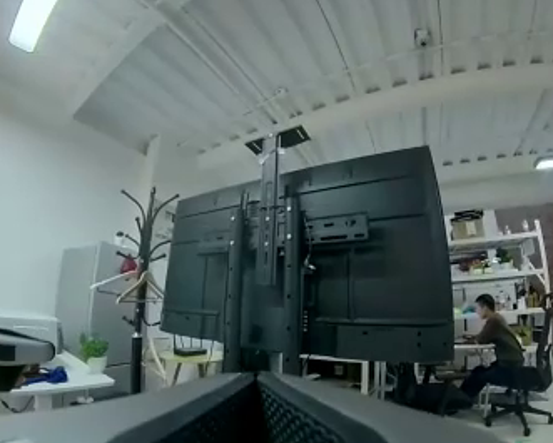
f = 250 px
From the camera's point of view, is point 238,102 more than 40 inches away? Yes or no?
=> yes
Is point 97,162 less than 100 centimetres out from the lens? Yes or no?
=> no
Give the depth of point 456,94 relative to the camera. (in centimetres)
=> 175.3 centimetres
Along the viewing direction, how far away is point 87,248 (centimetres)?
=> 149.1 centimetres
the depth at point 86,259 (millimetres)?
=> 1459 millimetres
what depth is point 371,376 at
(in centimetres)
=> 254.0 centimetres
